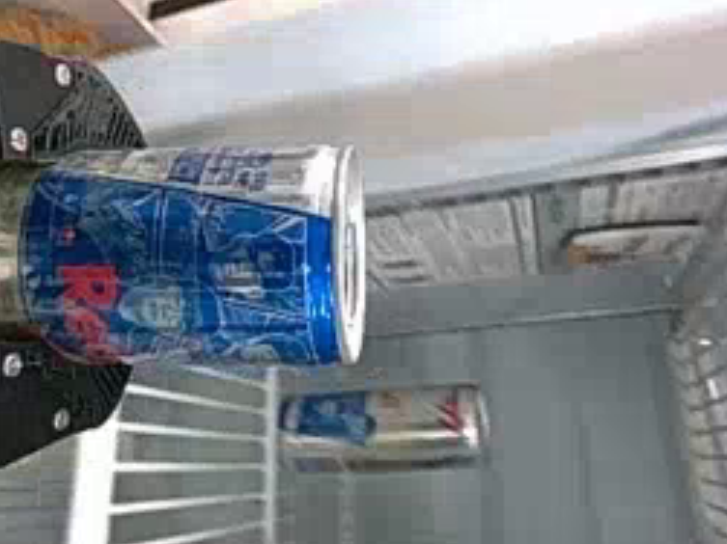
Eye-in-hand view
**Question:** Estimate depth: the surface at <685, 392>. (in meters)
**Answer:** 0.494 meters.

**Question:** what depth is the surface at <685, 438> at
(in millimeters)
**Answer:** 497 millimeters.

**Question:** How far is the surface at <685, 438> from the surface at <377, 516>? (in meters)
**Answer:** 0.256 meters.

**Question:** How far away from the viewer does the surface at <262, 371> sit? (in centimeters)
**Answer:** 41.8 centimeters.

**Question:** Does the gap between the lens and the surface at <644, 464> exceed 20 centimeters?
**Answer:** Yes.

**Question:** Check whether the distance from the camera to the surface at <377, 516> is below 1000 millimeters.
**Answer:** Yes.

